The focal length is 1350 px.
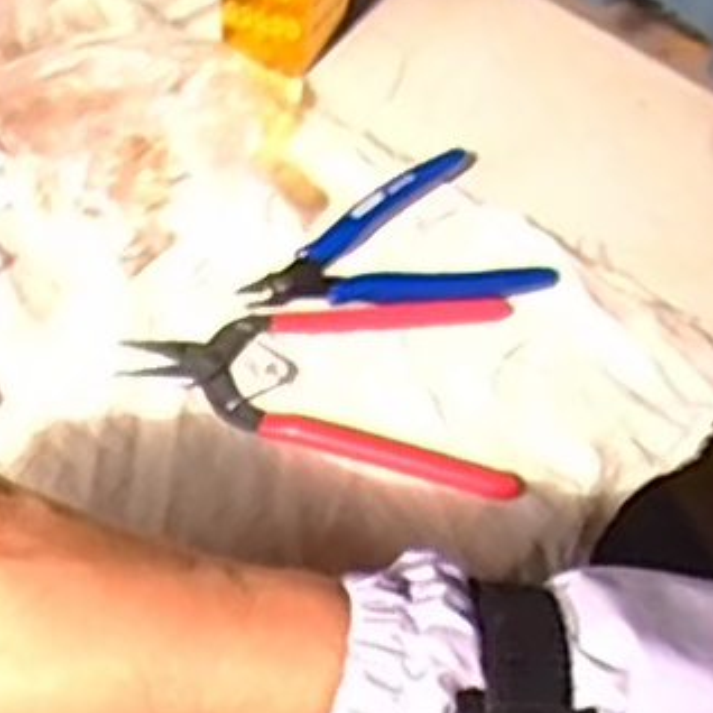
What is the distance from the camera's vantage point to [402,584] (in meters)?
0.346

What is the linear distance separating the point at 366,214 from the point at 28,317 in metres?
0.142

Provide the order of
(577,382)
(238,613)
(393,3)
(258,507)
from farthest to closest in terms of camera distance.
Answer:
1. (393,3)
2. (577,382)
3. (258,507)
4. (238,613)

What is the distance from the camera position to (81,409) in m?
0.482

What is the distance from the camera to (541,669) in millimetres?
332

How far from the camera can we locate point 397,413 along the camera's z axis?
500 millimetres

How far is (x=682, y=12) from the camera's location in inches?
49.74

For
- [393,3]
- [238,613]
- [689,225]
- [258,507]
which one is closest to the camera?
[238,613]

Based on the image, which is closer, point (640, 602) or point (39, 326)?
point (640, 602)

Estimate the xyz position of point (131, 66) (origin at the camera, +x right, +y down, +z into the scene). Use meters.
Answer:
(-0.089, -0.114, 0.522)

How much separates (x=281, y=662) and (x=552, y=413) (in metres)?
0.212

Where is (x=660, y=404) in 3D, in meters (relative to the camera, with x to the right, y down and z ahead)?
(0.115, 0.018, 0.525)

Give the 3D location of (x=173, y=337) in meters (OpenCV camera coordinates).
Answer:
(-0.069, -0.007, 0.509)

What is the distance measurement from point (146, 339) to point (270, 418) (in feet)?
0.187

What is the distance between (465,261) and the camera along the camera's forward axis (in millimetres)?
550

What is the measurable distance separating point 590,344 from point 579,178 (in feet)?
0.297

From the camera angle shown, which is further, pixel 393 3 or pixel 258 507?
pixel 393 3

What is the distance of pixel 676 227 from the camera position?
577mm

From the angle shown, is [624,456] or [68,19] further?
[68,19]

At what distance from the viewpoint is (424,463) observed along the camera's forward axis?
1.590ft

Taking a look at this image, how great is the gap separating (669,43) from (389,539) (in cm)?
104.1

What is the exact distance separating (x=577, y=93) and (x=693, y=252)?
99 mm

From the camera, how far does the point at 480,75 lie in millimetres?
615
